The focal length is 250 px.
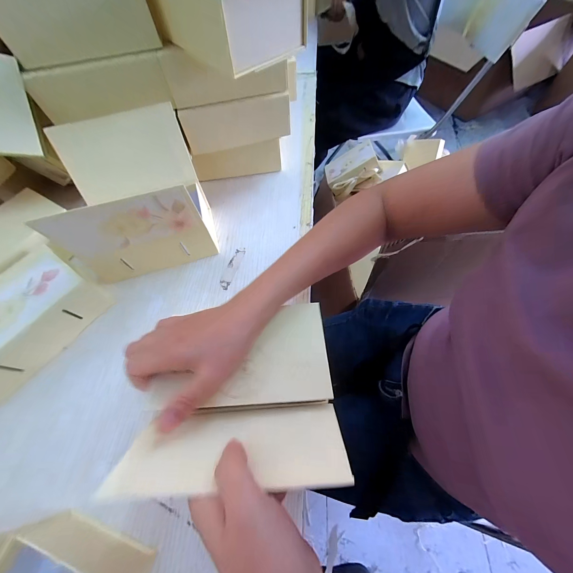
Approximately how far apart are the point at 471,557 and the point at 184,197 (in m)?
1.169

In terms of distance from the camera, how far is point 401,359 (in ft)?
1.377

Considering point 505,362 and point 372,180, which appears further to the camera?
point 372,180

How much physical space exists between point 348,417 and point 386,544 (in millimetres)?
682

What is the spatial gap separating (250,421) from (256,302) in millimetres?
99

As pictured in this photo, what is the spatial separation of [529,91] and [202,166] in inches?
89.05

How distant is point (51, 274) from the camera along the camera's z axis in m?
0.308

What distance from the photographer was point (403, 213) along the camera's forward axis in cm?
27.2

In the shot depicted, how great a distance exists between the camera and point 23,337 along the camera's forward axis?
11.13 inches

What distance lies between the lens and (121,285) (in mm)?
356

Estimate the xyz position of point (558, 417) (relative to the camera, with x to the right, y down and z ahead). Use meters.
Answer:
(0.167, 0.080, 0.155)

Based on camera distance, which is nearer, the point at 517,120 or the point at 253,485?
the point at 253,485

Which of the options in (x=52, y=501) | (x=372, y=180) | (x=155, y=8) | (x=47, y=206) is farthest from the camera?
(x=372, y=180)

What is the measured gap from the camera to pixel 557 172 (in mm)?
163

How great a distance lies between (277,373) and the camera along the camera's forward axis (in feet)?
0.758

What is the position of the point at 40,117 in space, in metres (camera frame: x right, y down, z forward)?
(-0.313, -0.215, 0.321)

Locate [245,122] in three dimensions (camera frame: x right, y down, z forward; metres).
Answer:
(-0.062, -0.247, 0.382)

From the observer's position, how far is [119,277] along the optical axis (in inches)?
14.23

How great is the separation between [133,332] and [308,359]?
0.239 metres

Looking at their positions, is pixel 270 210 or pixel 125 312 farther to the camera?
pixel 270 210

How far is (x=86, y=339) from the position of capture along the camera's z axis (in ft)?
1.088

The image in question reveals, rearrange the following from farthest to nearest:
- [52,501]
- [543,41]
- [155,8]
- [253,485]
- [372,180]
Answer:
[543,41], [372,180], [155,8], [52,501], [253,485]

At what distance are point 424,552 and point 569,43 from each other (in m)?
2.699
